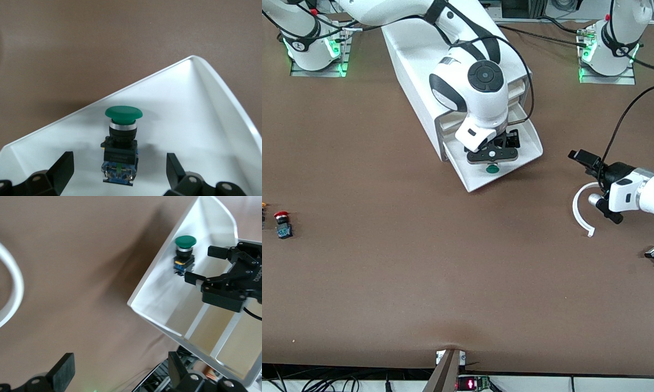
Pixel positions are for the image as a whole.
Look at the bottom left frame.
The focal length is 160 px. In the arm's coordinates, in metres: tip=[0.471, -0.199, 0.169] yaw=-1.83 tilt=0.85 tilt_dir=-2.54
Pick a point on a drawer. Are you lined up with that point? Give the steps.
Drawer: pixel (155, 278)
Where the gripper would land if lowered straight down: (58, 288)
Offset right in the image: about 0.163 m
Offset up in the image: about -0.006 m, after correcting for the viewing angle (in raw pixels, the point is above the landing spot)
Image right, in the arm's axes = (cos(yaw), sin(yaw)) = (cos(-1.83), sin(-1.83)) = (-0.256, -0.967)
Image up, in the arm's axes = (-sin(yaw), cos(yaw)) = (0.967, -0.256)
Move = offset right * image right + offset up * image up = 0.163 * (-0.256, -0.967) + (-0.006) * (0.967, -0.256) = (-0.048, -0.156) m
Goal = tip + move = (0.471, -0.199) + (-0.048, -0.156) = (0.423, -0.355) m
Length of the move = sqrt((-0.048)^2 + (-0.156)^2) = 0.163 m
Lined up (within 0.02 m)? 0.163 >= 0.02, so no
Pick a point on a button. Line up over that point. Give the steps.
Button: pixel (185, 242)
Where the gripper would land if lowered straight down: (58, 288)
Offset right in the image: about 0.220 m
Offset up in the image: about 0.057 m
Image right, in the arm's axes = (cos(yaw), sin(yaw)) = (cos(-1.83), sin(-1.83)) = (-0.256, -0.967)
Image up, in the arm's axes = (-sin(yaw), cos(yaw)) = (0.967, -0.256)
Move = offset right * image right + offset up * image up = 0.220 * (-0.256, -0.967) + 0.057 * (0.967, -0.256) = (-0.001, -0.227) m
Goal = tip + move = (0.471, -0.199) + (-0.001, -0.227) = (0.470, -0.426) m
Length of the move = sqrt((-0.001)^2 + (-0.227)^2) = 0.227 m
Lined up before moving (within 0.02 m)? 0.227 >= 0.02, so no
